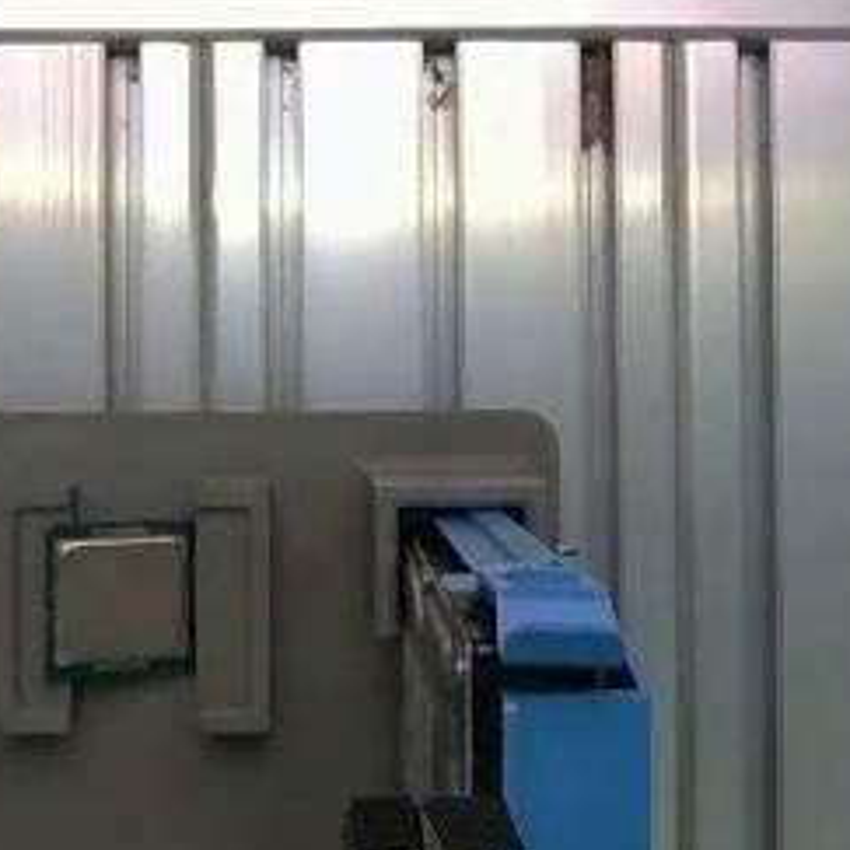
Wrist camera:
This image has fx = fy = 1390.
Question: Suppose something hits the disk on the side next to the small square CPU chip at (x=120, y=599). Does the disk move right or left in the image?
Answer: right

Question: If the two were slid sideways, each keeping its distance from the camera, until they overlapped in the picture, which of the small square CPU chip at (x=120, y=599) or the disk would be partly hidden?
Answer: the small square CPU chip

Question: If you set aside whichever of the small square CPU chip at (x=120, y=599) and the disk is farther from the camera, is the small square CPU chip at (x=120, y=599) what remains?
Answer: no

